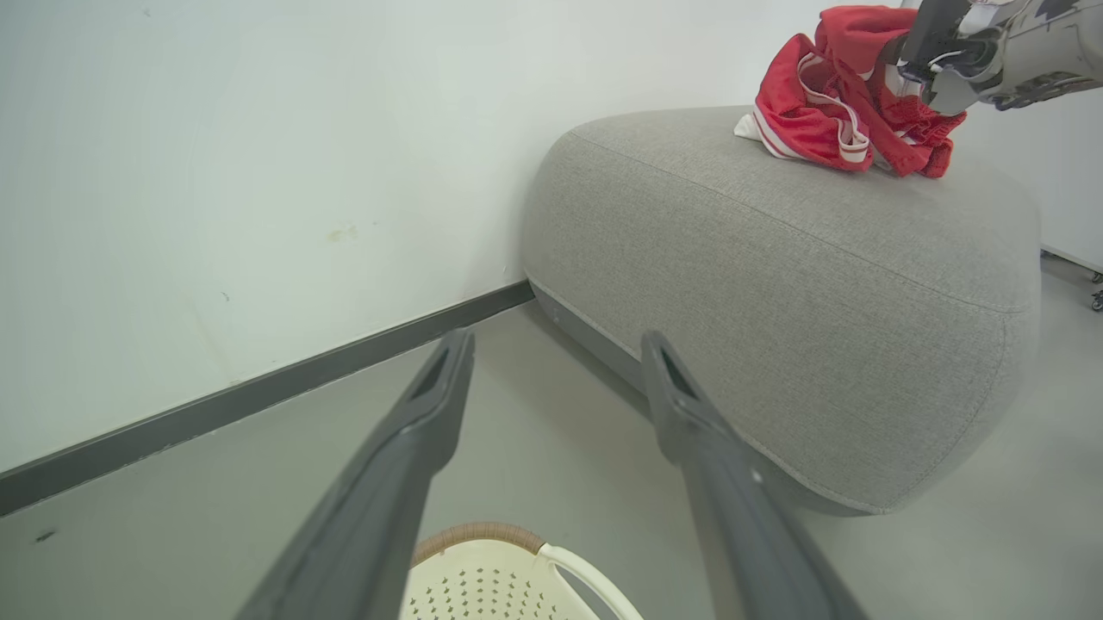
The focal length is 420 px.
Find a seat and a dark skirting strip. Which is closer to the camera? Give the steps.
Seat: pixel (775, 257), depth ≈ 38.2 cm
Dark skirting strip: pixel (258, 393), depth ≈ 51.9 cm
Compare the depths: 38.2 < 51.9
Answer: seat
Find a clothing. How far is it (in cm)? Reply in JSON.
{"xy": [819, 113], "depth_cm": 42.1}
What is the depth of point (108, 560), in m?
0.374
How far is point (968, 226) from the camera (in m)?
0.375
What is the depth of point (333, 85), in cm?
40.3
